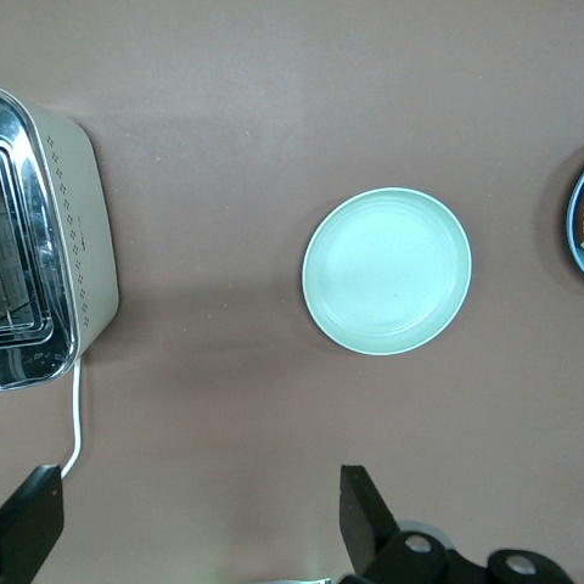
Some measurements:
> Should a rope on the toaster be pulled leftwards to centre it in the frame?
no
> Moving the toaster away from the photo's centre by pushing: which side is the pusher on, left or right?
right
